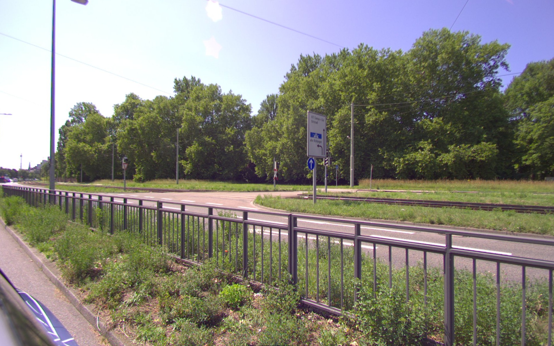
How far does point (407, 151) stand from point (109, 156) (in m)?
75.0

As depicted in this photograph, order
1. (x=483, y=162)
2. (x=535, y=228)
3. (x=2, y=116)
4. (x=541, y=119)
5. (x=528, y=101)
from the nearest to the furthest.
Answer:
(x=535, y=228) < (x=2, y=116) < (x=483, y=162) < (x=541, y=119) < (x=528, y=101)

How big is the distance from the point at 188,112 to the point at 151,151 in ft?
40.7

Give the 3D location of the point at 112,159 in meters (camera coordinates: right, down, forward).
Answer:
(-44.43, -3.47, 79.60)

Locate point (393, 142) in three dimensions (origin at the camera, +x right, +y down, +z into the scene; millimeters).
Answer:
(17156, -4035, 41015)

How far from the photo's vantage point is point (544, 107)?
47.0m

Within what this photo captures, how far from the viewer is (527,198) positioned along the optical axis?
16228mm

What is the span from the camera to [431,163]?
1442 inches

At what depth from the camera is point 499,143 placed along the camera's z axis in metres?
40.2

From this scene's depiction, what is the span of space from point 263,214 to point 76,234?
24.8 ft

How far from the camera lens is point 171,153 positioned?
6562 centimetres

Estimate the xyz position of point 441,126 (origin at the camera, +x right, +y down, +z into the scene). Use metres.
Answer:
(22.84, -6.05, 38.94)

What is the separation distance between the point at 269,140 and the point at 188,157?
18.7m

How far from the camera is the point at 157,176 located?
6493 centimetres

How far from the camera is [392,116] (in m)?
43.2

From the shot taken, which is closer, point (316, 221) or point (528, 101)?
point (316, 221)

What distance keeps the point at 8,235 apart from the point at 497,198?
22108mm

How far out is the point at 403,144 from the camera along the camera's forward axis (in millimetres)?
41355

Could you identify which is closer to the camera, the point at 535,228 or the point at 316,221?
the point at 535,228

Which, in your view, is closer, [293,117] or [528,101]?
[293,117]

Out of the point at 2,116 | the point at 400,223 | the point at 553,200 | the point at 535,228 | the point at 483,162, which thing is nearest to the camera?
the point at 535,228

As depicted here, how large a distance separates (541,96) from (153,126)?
7726 centimetres

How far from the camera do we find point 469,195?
68.6 feet
